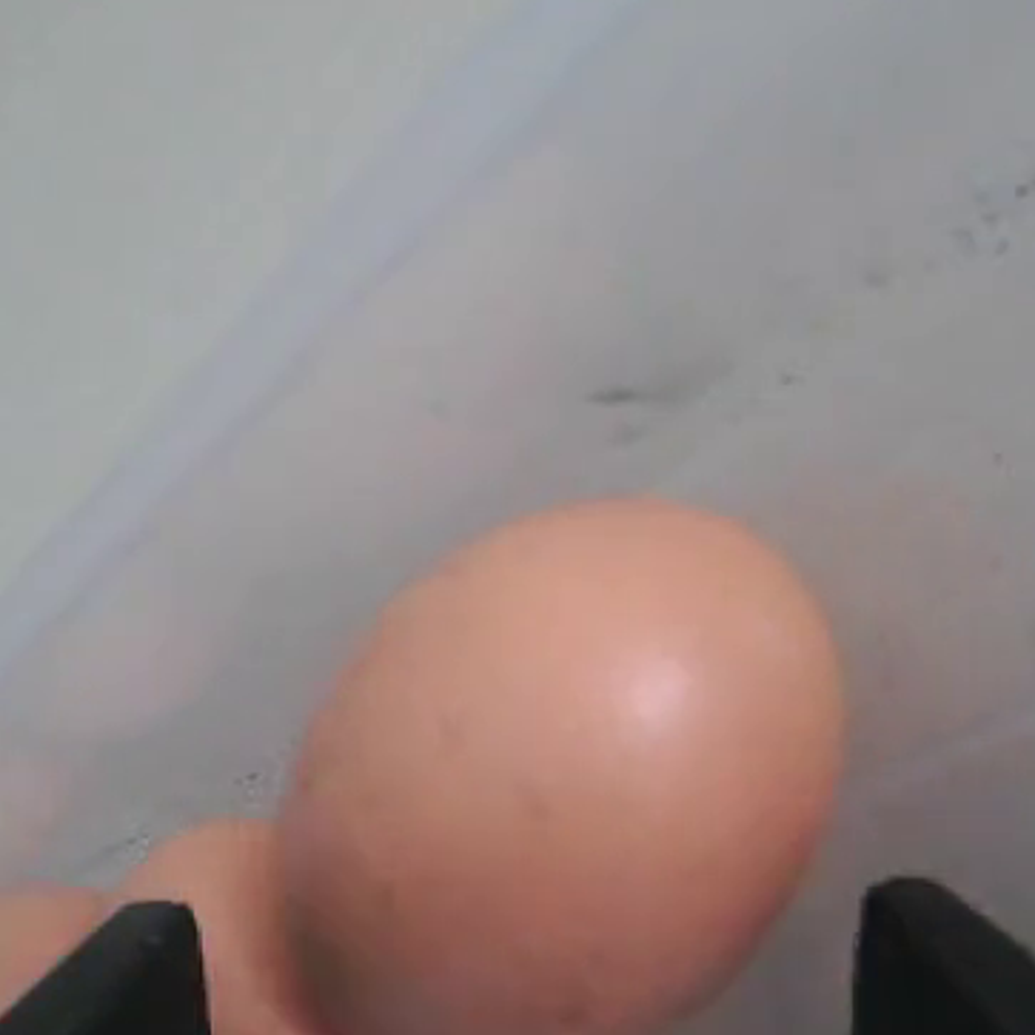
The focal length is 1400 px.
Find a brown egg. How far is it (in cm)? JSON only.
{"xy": [560, 799], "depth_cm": 10.9}
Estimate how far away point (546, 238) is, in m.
0.158
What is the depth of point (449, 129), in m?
0.166
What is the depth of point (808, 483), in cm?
14.1
